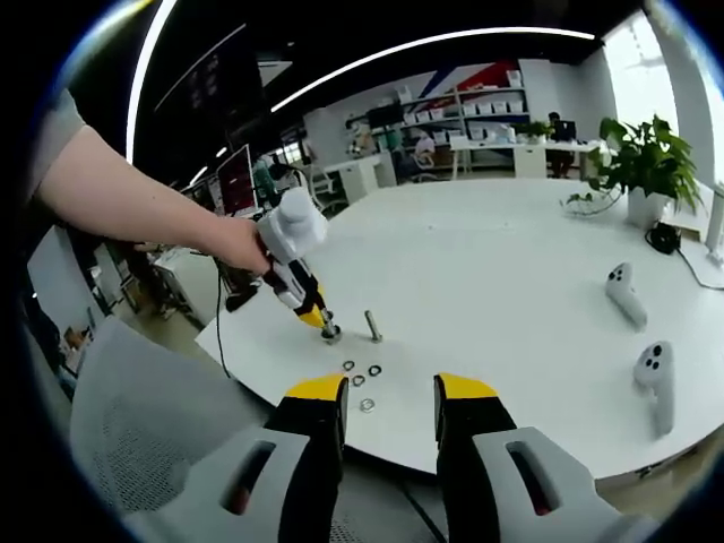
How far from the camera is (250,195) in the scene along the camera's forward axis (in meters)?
0.726

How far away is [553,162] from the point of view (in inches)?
103.60

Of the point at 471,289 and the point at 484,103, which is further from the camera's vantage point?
the point at 484,103

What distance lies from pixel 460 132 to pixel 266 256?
5.689 m

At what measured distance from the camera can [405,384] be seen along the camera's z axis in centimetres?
29.0

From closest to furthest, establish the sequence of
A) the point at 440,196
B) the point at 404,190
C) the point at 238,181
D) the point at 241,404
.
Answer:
the point at 241,404, the point at 238,181, the point at 440,196, the point at 404,190

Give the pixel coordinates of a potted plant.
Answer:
[645,158]

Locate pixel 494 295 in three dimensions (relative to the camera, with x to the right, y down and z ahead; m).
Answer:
(0.200, 0.042, 0.383)

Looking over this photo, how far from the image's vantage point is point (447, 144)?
483.3cm

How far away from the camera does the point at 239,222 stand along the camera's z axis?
254 mm

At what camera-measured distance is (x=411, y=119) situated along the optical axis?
195.35 inches

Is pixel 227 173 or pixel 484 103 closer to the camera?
pixel 227 173

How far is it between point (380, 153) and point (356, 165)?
932 millimetres

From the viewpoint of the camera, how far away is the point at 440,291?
43.6 cm

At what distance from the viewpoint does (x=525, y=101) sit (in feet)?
11.249

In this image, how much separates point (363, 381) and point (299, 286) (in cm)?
15.9

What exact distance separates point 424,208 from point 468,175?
388.7 cm

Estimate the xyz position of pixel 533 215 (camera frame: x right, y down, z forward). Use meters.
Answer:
(0.466, -0.170, 0.606)
